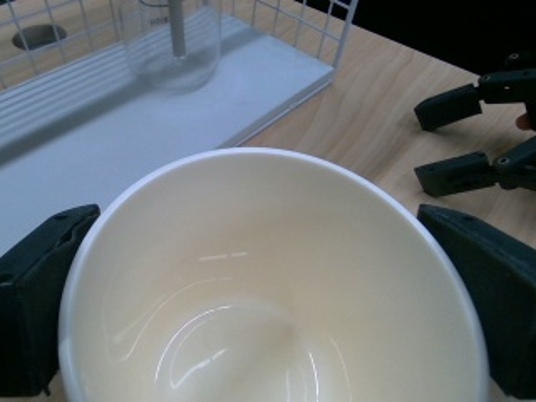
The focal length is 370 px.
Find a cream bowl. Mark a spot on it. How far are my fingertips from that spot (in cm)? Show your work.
Where the fingertips would meet: at (250, 225), depth ~ 11.4 cm
Cream bowl: at (265, 288), depth ~ 12.3 cm
Forward = object depth - fingertip depth = 12.3 - 11.4 = 0.9 cm
Right of the fingertips ~ 0.6 cm
Down from the fingertips ~ 2.2 cm
Total distance = sqrt(forward**2 + right**2 + down**2) = sqrt(0.9**2 + 0.6**2 + 2.2**2) = 2.5 cm
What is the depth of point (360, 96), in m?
0.311
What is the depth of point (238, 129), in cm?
25.5
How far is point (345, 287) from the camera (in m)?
0.101
